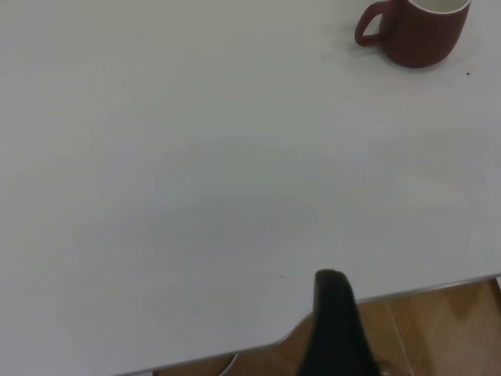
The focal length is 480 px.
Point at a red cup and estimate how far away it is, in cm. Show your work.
Pixel: (419, 30)
Opposite edges: (355, 34), (459, 34)
Size in pixels = 459 - 355 = 104 px
Real size ≈ 11.7 cm
Depth = focal length × real size / size in pixels = 480 × 11.7 / 104 = 54.0 cm
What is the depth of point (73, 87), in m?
0.580
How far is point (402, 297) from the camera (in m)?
0.479
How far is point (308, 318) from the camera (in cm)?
46.5
